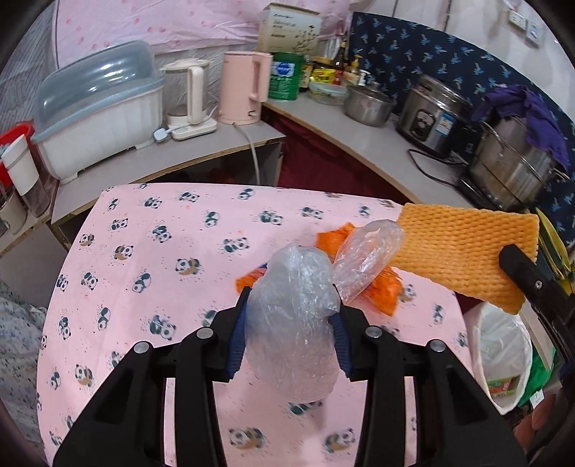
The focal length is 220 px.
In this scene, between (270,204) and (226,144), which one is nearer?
(270,204)

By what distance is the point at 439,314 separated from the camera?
27.1 centimetres

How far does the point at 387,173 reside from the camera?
45.9cm

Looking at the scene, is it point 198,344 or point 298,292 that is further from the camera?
point 298,292

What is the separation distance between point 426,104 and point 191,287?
0.803 m

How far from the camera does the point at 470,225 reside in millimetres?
123

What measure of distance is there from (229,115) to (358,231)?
63.8 cm

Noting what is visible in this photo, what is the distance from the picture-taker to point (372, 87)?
607 mm

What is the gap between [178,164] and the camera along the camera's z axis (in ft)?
1.517

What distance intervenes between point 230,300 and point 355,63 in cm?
106.5

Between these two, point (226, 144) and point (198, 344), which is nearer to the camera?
point (198, 344)

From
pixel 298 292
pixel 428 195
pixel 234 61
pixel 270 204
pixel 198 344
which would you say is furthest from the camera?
pixel 234 61

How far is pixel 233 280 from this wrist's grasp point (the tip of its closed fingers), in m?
0.163

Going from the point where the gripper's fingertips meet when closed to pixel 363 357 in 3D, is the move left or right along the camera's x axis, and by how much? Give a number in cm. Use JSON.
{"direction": "right", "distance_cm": 2.7}

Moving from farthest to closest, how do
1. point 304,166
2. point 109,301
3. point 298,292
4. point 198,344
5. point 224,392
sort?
1. point 304,166
2. point 109,301
3. point 224,392
4. point 298,292
5. point 198,344

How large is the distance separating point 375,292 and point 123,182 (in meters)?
0.548

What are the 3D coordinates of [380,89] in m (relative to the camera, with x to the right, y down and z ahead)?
(0.477, -0.747, 0.897)

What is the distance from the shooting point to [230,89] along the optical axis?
0.551m

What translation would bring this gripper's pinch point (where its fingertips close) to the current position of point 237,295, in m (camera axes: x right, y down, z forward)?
(-0.064, 0.043, 0.132)

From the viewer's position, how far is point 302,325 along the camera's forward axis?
0.345 ft

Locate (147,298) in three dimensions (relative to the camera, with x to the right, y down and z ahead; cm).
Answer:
(-18.1, 8.5, 23.5)

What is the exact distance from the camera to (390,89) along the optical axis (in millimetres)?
848

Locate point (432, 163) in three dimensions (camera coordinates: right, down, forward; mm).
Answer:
(461, -222, 575)

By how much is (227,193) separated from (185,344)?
1.112 feet

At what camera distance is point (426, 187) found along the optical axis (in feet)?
1.513

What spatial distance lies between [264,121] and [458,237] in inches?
30.16

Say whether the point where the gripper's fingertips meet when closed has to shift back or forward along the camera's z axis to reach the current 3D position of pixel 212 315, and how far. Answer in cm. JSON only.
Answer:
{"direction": "forward", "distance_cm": 11.0}
